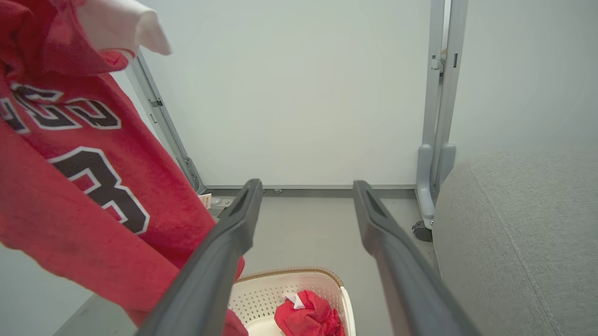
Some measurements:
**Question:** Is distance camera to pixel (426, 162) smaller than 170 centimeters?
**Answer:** Yes.

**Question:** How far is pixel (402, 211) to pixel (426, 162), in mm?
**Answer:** The real-world distance between pixel (402, 211) and pixel (426, 162) is approximately 202 millimeters.

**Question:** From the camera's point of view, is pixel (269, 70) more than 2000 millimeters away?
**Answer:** No.

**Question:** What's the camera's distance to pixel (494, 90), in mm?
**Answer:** Measured from the camera, pixel (494, 90) is 622 millimeters away.

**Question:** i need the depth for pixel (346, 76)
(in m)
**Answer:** From the viewpoint of this photo, pixel (346, 76) is 0.710 meters away.

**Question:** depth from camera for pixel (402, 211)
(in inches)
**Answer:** The camera is separated from pixel (402, 211) by 33.9 inches.

